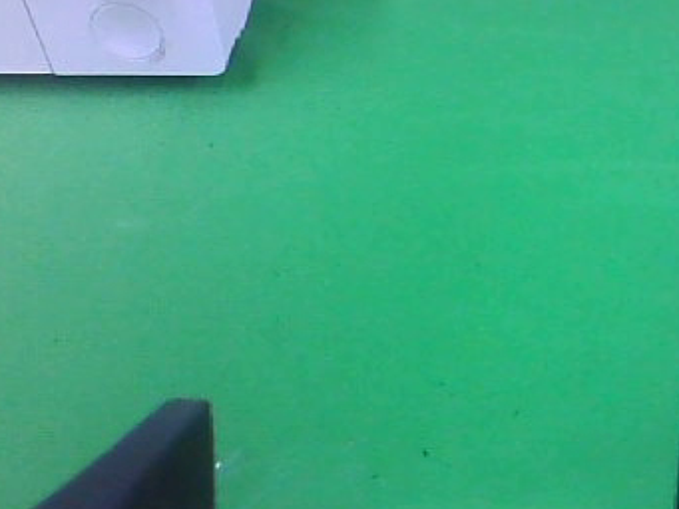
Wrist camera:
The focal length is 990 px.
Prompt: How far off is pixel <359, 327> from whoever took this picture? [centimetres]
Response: Around 43.2 cm

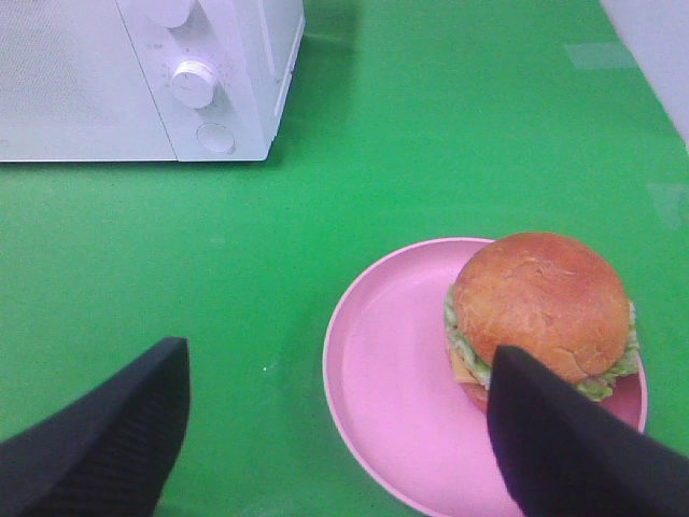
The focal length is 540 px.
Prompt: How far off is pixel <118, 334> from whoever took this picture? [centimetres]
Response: Around 42.4 cm

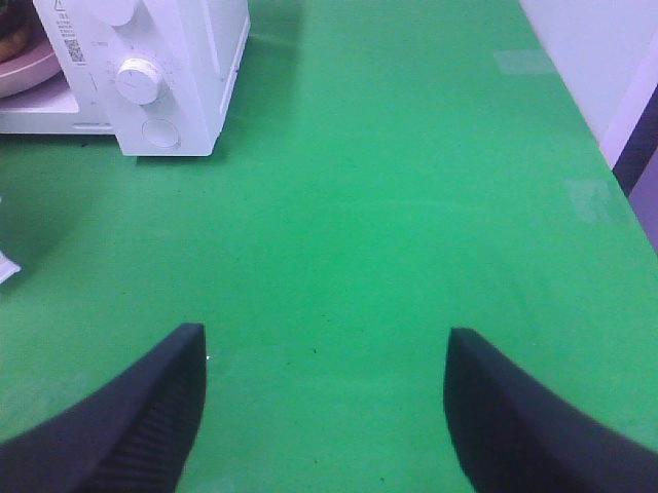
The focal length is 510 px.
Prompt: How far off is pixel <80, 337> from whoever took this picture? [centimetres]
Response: Around 40.2 cm

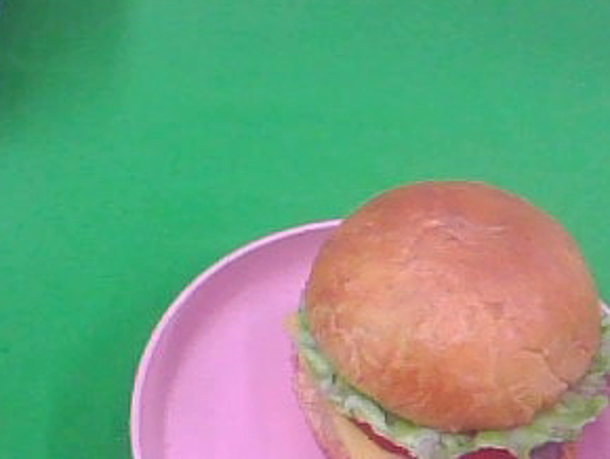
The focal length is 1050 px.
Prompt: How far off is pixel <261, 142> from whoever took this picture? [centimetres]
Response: Around 54.3 cm

